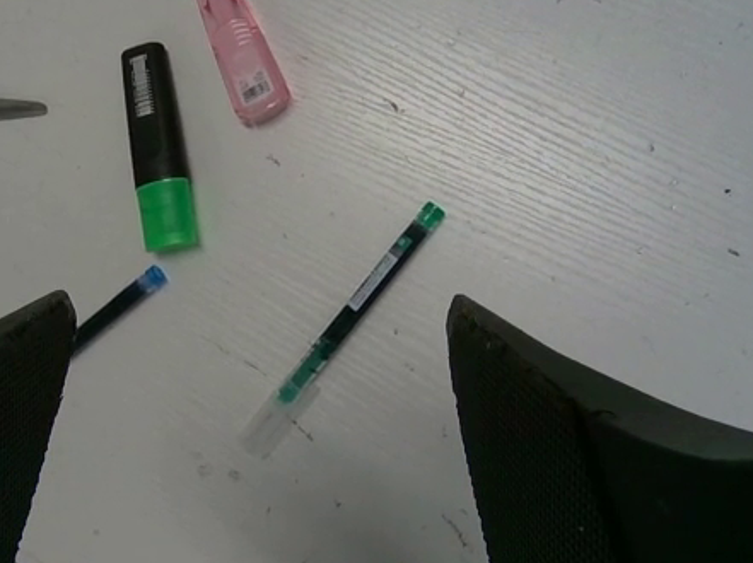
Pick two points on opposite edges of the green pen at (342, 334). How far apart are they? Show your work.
Physical size ≈ 14.2 cm
Edge pixels: (250, 450), (442, 210)
Size in the image = √((442 − 250)² + (450 − 210)²) = 307 px
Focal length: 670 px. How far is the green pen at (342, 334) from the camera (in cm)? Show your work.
Distance = focal length × physical size / size in the image = 670 × 14.2 / 307 = 31.0 cm
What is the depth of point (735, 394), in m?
0.259
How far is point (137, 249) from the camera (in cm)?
34.0
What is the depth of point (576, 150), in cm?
28.4
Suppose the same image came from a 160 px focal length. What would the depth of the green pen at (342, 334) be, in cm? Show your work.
Distance = focal length × physical size / size in the image = 160 × 14.2 / 307 = 7.4 cm
